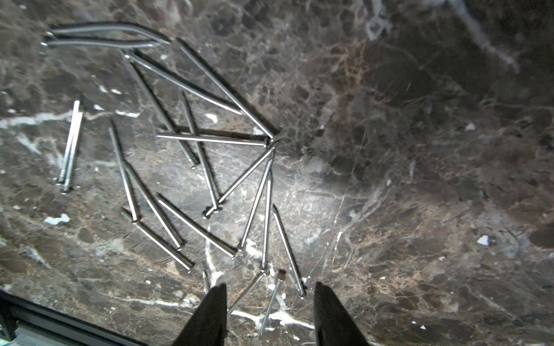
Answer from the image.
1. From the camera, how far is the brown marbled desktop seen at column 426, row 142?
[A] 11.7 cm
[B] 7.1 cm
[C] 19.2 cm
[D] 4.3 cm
A
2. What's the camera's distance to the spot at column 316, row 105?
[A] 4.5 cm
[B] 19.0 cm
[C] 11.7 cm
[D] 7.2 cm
C
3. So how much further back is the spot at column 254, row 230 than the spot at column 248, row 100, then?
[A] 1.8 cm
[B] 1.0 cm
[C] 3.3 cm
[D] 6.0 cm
C
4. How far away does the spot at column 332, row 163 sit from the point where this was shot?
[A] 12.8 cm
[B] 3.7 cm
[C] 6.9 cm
A
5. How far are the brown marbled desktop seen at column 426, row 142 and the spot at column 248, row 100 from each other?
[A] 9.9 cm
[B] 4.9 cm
A
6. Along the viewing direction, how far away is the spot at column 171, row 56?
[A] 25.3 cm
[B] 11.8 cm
B
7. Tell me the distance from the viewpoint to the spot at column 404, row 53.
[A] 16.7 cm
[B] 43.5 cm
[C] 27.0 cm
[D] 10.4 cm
D
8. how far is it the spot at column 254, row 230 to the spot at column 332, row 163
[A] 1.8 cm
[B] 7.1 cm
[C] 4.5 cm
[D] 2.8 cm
B
